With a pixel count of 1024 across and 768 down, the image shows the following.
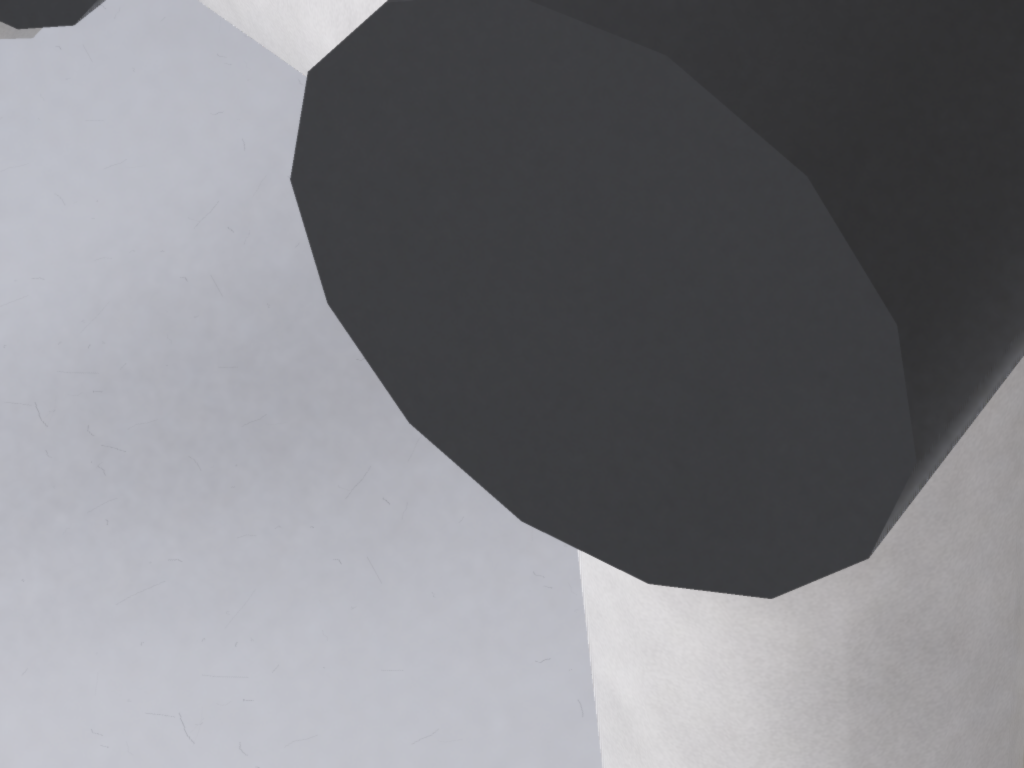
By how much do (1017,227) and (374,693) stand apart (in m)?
0.568

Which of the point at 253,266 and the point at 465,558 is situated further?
the point at 253,266

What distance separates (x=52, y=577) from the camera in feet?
3.116

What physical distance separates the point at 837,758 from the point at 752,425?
0.330ft

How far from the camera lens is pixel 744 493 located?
1.261 ft

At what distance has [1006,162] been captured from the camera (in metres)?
0.364

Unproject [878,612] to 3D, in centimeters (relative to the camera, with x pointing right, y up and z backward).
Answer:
(5.8, -3.6, -43.3)

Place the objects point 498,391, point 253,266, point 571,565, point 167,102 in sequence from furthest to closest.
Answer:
point 167,102 > point 253,266 > point 571,565 > point 498,391

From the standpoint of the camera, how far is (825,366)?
358 millimetres

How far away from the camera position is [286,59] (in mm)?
519

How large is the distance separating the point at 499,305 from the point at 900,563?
0.272ft

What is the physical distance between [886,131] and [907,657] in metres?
0.122

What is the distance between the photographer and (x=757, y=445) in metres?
0.376

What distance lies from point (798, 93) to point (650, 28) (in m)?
0.020

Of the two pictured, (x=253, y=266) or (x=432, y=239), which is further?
(x=253, y=266)

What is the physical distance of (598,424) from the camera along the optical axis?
1.293 ft

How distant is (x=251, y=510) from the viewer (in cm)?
97.0

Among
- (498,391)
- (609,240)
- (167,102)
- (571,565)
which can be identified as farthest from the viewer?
(167,102)

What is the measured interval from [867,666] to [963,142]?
113 millimetres

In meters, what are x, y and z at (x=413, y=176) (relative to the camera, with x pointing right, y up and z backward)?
(-0.014, 0.029, -0.383)

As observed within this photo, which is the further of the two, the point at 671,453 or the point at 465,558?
the point at 465,558

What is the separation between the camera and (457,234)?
386 millimetres

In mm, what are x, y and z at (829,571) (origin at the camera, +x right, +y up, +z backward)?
(45, -26, -384)
